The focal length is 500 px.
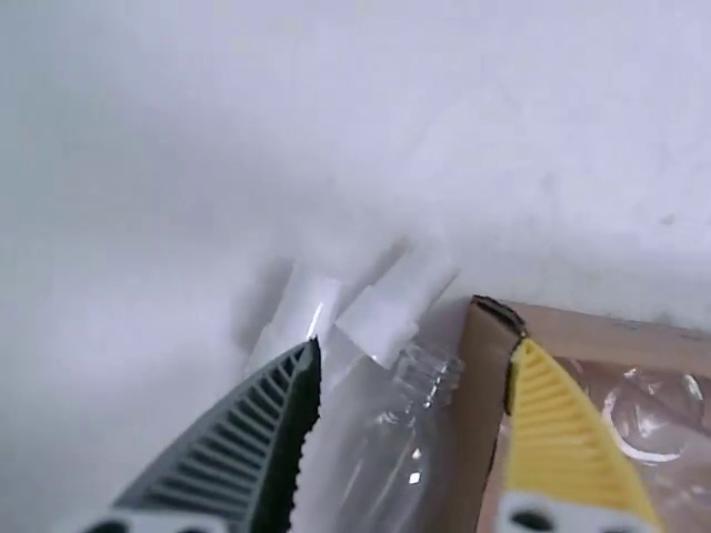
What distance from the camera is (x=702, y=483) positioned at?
186 mm

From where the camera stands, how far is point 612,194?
6.89 inches

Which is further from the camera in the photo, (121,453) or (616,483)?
(121,453)

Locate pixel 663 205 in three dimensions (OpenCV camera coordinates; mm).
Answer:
(108, -22, 178)

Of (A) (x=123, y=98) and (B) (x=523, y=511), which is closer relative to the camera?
(B) (x=523, y=511)

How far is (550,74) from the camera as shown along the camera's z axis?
16.8 centimetres

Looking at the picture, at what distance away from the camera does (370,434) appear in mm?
176

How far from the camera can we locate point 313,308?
16.7cm

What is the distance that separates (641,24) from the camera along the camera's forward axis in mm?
169

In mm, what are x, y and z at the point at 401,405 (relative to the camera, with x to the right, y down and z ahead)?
(15, 48, 175)

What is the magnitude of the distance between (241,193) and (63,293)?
0.214 feet

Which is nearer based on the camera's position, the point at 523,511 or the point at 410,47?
the point at 523,511

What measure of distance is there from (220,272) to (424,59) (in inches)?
3.77

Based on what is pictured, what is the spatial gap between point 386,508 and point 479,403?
6.6cm

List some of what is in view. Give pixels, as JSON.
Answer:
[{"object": "clear bottle", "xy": [378, 445]}]

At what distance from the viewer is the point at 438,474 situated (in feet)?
0.562

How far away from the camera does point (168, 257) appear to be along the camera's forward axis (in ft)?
0.534

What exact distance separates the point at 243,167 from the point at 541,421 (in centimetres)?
11.5
